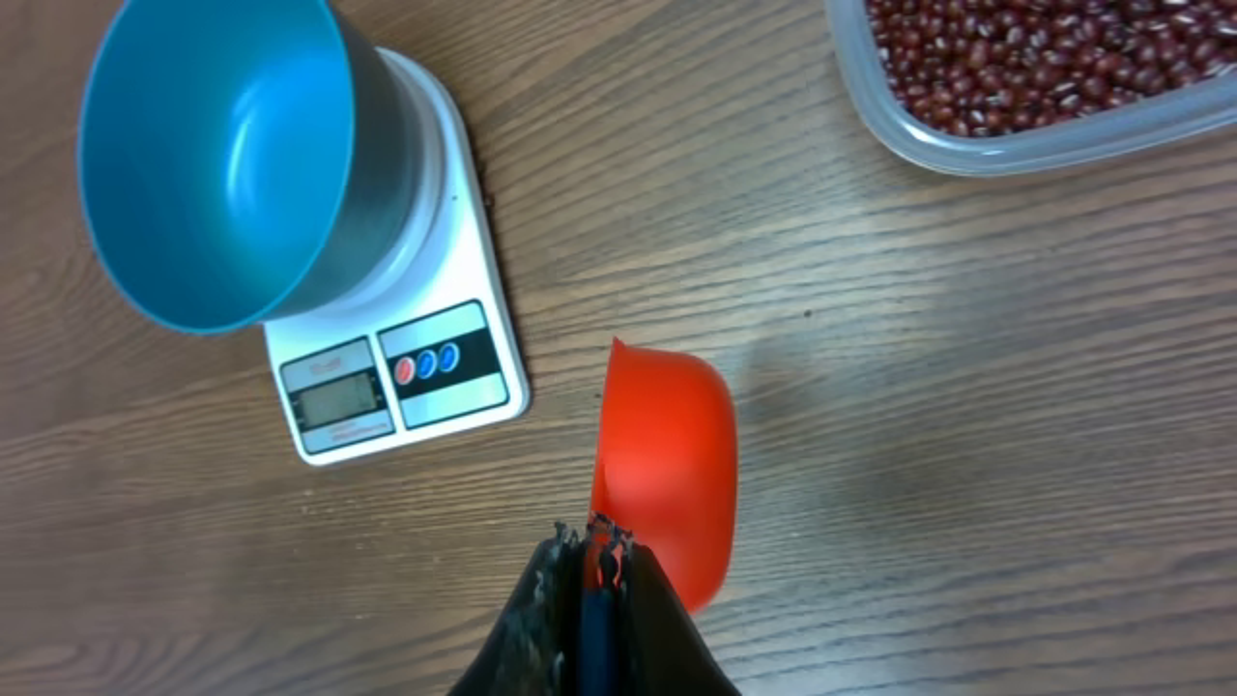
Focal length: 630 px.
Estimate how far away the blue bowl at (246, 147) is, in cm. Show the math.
Real size ≈ 16.2 cm
Edges: (80, 166), (412, 166)
Apparent size = 412 - 80 = 332 px
Depth = focal length · real size / apparent size = 630 · 16.2 / 332 = 30.7 cm
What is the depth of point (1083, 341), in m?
0.244
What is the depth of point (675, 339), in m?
0.301
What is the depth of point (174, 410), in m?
0.423
